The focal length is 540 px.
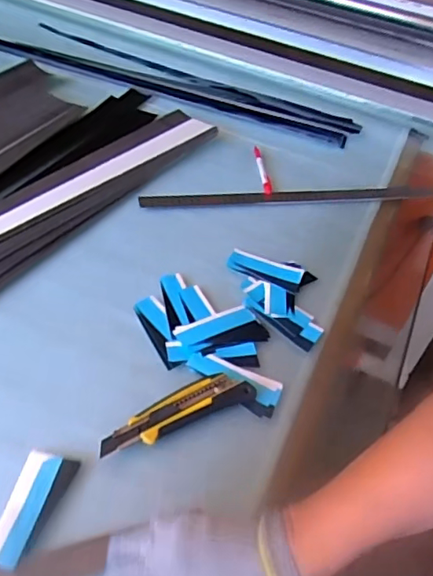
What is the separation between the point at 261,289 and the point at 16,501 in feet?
1.190

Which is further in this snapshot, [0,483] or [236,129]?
[236,129]

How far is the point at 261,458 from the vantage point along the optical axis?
544 mm

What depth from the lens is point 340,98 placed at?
1.110 meters

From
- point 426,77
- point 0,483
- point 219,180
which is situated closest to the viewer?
point 0,483

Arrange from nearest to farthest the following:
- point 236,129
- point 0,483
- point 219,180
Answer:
point 0,483 → point 219,180 → point 236,129

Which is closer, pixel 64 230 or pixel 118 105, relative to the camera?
pixel 64 230

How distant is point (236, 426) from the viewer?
55.4 cm

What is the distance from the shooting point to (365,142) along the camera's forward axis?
1022 millimetres

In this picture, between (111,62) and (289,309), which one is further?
(111,62)

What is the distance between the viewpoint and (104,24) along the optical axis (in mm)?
1317

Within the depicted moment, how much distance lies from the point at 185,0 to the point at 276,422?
997 millimetres

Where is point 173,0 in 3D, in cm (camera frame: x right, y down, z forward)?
(-9.6, -64.2, 120.0)

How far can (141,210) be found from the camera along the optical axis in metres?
0.788

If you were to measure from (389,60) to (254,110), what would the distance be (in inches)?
12.08

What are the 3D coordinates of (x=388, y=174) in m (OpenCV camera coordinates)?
(0.316, -0.208, 0.991)

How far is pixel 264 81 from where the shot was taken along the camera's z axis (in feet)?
3.818

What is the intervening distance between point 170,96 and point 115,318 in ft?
1.832

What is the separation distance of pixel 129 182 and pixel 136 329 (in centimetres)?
27.7

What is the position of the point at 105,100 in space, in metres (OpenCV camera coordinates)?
(-0.202, -0.344, 0.988)

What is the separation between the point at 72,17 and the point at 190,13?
1.066 ft

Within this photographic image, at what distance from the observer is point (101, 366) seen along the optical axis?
2.007ft

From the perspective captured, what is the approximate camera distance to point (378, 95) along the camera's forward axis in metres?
1.141
